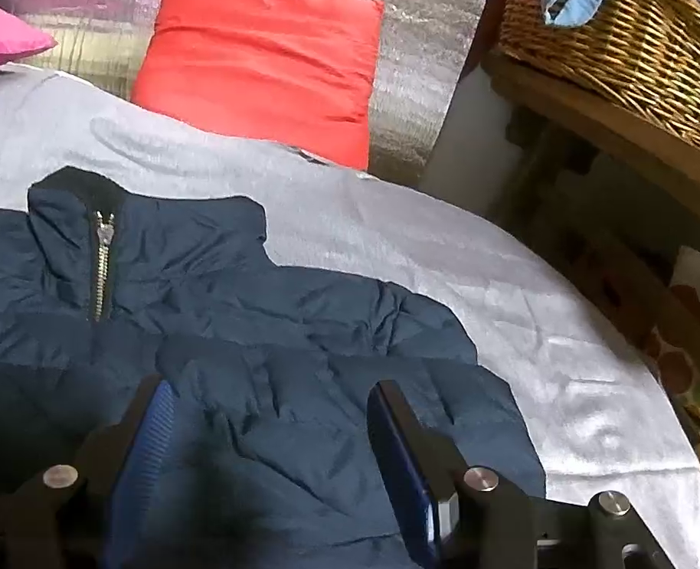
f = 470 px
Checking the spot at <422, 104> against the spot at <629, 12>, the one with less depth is the spot at <629, 12>.
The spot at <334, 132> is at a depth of 70.4 cm.
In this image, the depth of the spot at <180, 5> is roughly 65.5 cm.
